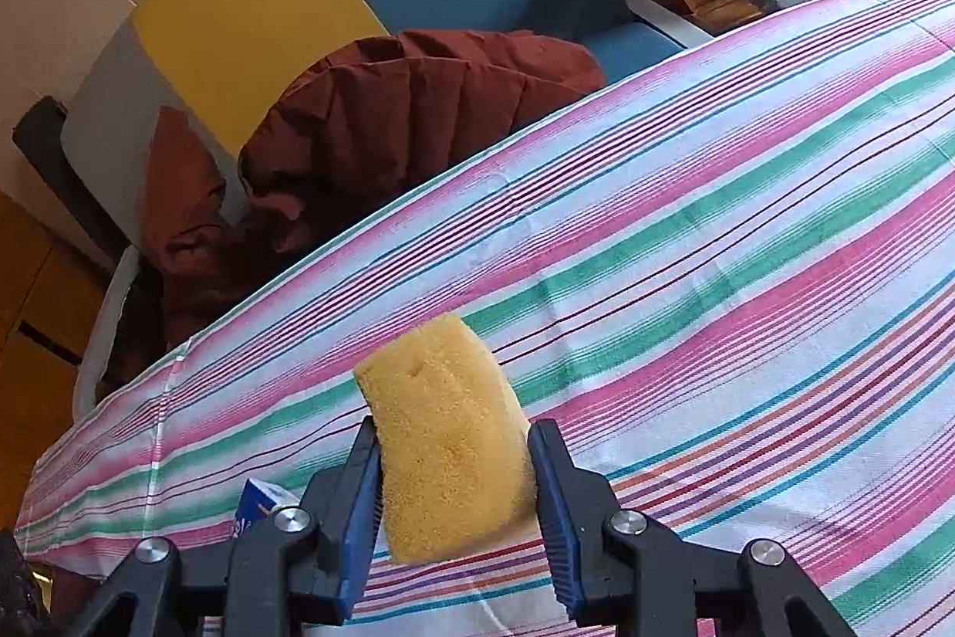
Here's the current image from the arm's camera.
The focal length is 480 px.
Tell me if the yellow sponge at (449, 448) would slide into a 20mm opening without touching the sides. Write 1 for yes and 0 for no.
0
